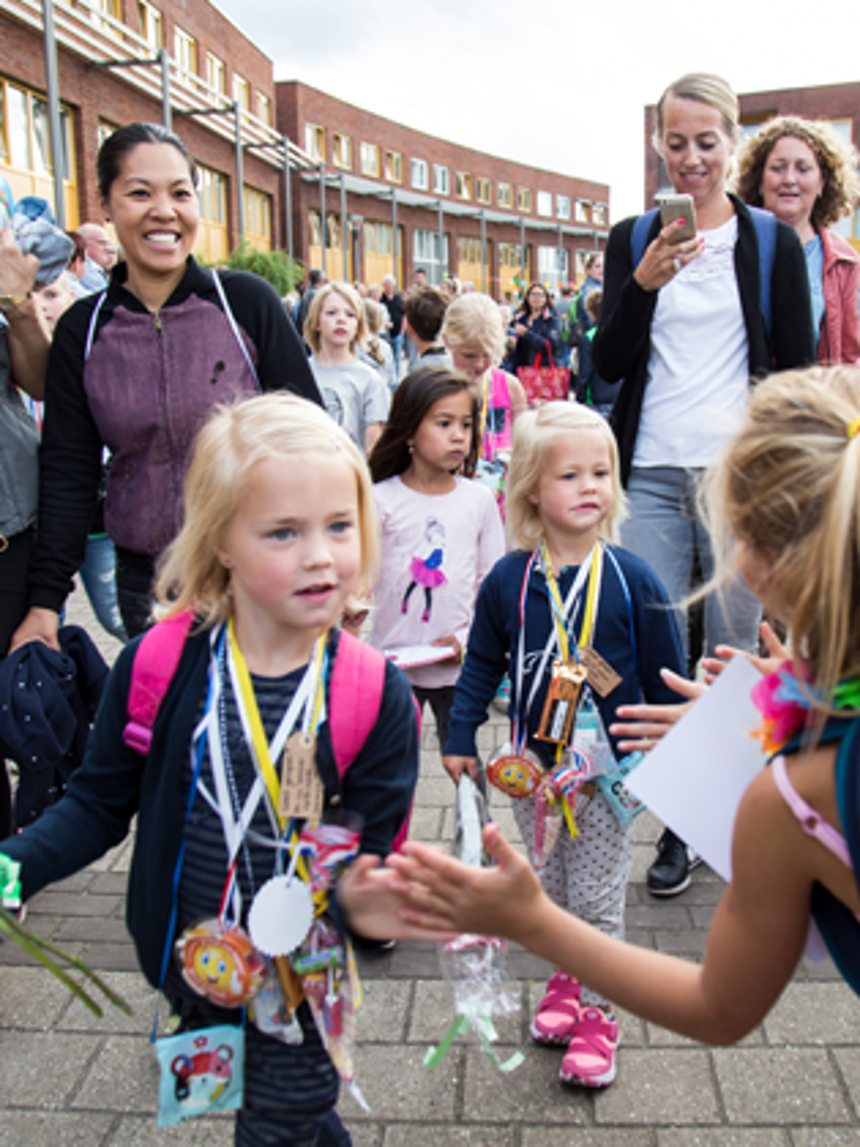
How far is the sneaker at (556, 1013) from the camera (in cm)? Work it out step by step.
Opposite edges: (571, 976), (545, 1045)
Actual span across the view ~ 18.9 cm
Span in the image = sqrt((571 - 545)**2 + (1045 - 976)**2) = 74 px
Focal length ~ 1050 px
Distance = focal length * actual span / span in the image = 1050 * 18.9 / 74 = 268.2 cm
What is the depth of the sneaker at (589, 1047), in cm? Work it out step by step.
Opposite edges: (589, 1005), (589, 1087)
Actual span across the view ~ 19.9 cm
Span in the image = 1087 - 1005 = 82 px
Distance = focal length * actual span / span in the image = 1050 * 19.9 / 82 = 254.8 cm
